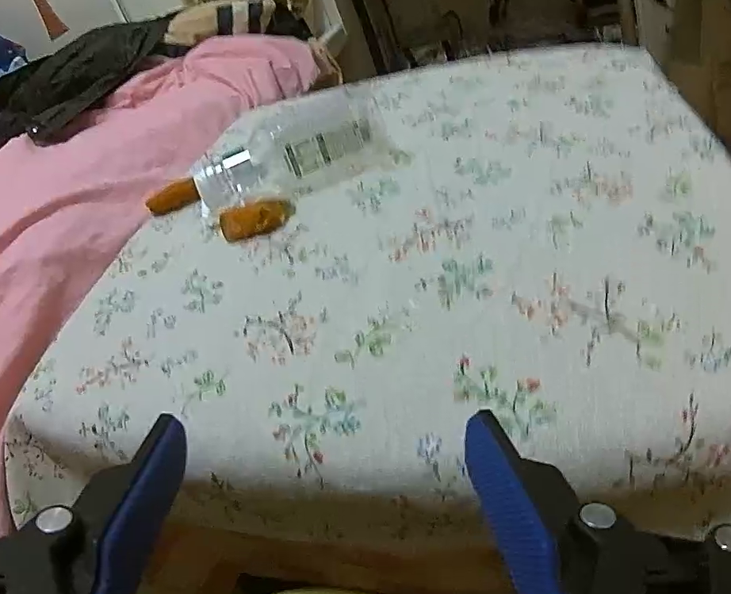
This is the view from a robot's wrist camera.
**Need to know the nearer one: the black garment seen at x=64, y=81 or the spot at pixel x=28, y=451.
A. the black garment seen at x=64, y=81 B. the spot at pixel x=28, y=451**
B

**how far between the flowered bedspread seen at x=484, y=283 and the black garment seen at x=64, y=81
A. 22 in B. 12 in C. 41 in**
C

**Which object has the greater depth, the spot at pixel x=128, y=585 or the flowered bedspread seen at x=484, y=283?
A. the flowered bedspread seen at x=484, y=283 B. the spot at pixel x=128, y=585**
A

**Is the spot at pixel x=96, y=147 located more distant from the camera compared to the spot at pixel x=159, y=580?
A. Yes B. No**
A

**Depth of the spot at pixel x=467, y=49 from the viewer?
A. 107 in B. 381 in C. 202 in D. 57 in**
D

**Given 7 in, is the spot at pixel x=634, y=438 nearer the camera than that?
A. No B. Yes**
B

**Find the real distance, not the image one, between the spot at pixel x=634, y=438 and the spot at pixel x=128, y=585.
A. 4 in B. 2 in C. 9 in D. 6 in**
D

